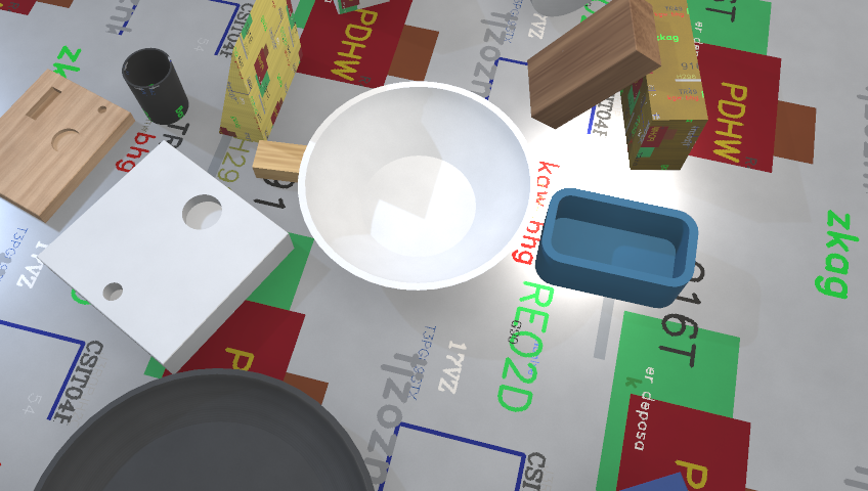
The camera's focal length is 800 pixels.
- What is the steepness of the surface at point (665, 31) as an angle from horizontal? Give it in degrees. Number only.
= 0
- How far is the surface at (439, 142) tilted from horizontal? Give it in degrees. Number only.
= 41
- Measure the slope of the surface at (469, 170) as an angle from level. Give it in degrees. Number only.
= 39
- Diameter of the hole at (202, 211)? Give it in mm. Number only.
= 27
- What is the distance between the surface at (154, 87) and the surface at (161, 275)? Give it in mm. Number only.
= 135
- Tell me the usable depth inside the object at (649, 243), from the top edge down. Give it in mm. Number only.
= 32
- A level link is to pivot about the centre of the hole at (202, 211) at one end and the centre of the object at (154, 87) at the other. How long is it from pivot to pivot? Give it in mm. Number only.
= 111
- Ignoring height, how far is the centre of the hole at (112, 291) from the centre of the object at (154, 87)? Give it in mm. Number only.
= 159
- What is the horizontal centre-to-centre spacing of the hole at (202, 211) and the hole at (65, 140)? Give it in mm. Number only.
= 126
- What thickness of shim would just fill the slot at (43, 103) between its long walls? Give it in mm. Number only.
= 10
